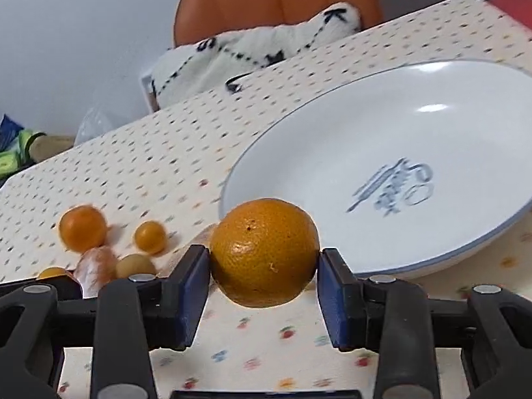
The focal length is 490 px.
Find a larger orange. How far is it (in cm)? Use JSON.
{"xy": [264, 252], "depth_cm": 13.6}
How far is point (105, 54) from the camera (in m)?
1.832
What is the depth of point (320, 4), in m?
0.962
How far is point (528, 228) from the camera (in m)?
0.218
